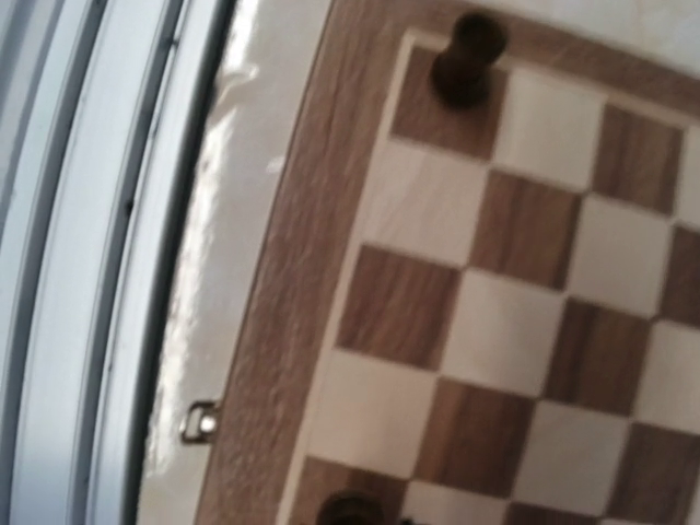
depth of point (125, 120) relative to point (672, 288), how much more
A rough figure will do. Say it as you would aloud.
three centimetres
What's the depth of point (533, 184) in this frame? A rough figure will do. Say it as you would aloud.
fifteen centimetres
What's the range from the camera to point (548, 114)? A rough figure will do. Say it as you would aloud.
sixteen centimetres
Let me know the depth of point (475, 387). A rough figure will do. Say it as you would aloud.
fifteen centimetres
